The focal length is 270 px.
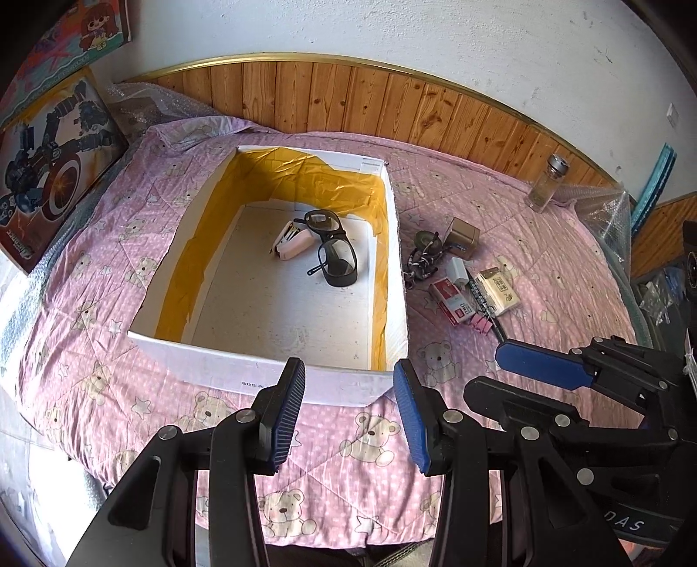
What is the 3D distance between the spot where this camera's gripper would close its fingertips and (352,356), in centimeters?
18.3

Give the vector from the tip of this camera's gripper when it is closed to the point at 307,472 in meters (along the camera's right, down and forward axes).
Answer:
(-0.042, 0.146, 0.099)

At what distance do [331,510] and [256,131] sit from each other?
2.593ft

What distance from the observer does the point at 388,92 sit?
515mm

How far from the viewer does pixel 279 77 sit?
481mm

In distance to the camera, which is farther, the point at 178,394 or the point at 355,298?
the point at 355,298

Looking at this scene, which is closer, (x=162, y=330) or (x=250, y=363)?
(x=250, y=363)

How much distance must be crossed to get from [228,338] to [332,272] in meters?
0.161

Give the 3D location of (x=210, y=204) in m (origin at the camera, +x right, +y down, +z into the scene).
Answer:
(-0.176, -0.116, 0.295)

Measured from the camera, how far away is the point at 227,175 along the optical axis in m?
0.323

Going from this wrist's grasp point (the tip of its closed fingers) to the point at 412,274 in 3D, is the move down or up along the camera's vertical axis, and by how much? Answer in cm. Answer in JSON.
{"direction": "up", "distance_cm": 6.6}

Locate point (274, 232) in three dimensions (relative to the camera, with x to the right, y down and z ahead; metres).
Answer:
(-0.114, -0.097, 0.395)

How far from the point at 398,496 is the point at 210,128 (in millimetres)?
827

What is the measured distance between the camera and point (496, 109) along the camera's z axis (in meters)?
0.501

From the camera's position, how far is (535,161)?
600 millimetres

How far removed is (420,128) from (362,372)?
66.9 cm

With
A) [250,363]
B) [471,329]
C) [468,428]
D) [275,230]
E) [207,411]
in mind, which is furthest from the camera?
[275,230]

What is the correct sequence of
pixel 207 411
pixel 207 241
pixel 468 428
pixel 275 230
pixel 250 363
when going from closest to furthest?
pixel 468 428
pixel 250 363
pixel 207 411
pixel 207 241
pixel 275 230

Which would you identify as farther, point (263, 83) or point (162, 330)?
point (263, 83)

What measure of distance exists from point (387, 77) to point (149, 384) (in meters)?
0.749

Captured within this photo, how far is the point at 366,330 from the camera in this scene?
1.085 ft

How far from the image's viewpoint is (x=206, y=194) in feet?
0.919

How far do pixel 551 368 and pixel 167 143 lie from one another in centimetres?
77.2

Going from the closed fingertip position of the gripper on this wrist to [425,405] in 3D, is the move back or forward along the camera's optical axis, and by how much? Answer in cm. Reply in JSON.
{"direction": "back", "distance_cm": 4.5}

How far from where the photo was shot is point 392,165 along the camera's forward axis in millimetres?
576

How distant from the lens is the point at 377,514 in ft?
0.678

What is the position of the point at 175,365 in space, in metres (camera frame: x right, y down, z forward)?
(-0.159, 0.064, 0.203)
